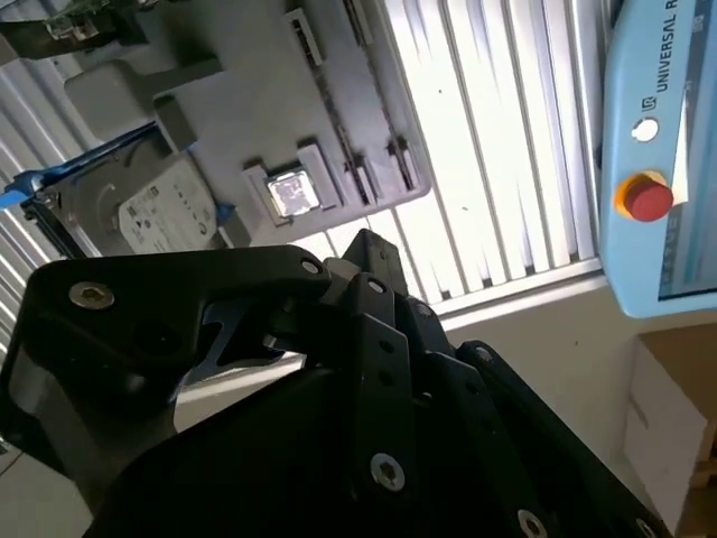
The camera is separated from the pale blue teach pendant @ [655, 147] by 312mm.
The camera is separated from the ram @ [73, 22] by 240mm.
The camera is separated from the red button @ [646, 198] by 312mm.
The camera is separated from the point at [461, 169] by 359mm.
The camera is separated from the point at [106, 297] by 73mm.
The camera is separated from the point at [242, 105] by 329mm.
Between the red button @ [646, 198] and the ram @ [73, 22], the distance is 378mm.
